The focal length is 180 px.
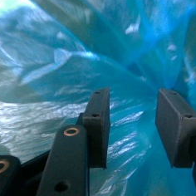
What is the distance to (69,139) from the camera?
0.217 ft

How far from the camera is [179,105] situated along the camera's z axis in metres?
0.081

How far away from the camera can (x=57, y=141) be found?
0.066 m

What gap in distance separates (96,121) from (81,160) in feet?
0.068

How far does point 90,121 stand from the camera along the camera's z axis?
7.5 cm

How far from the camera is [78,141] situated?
0.065 meters

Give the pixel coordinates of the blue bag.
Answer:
[66, 60]

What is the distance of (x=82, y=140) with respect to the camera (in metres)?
0.066

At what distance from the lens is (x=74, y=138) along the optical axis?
6.7 cm

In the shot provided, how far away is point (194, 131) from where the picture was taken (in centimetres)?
7.0

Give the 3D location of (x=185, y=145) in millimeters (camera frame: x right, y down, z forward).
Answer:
(37, 20, 73)

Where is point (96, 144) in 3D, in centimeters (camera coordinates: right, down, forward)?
(-0.1, 2.0, 7.9)
